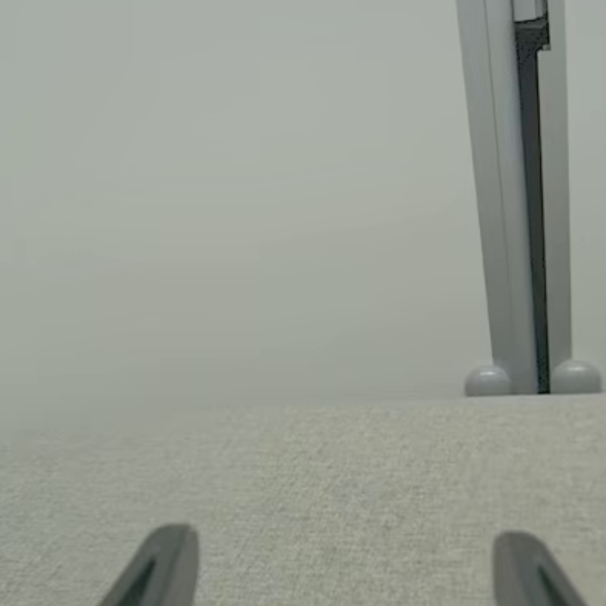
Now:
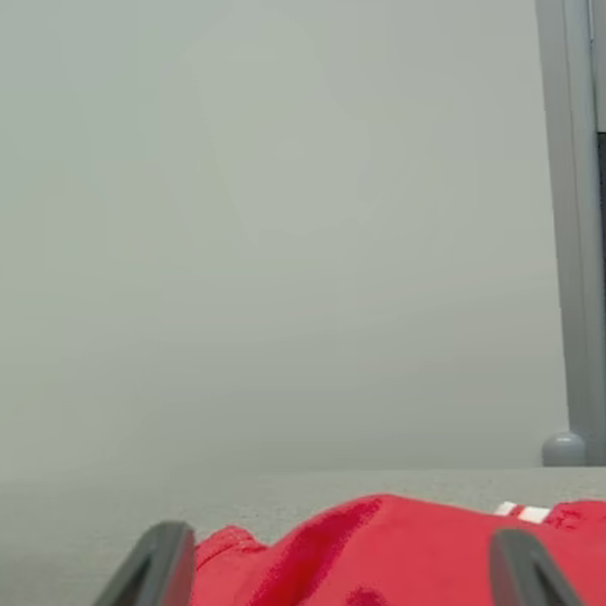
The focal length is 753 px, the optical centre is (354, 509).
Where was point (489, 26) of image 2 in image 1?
out of view
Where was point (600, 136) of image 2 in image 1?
[517, 26]
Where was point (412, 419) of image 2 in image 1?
[324, 355]
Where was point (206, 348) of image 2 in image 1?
[95, 279]
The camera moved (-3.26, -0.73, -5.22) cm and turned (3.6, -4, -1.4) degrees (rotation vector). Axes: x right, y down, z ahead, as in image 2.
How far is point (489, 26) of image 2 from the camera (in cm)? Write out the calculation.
In image 1: out of view, so can't triangulate
Estimated depth: about 53.5 cm
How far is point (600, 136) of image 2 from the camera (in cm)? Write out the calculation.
In image 1: (517, 26)
Lens distortion: too large to triangulate
Estimated depth: about 55.8 cm
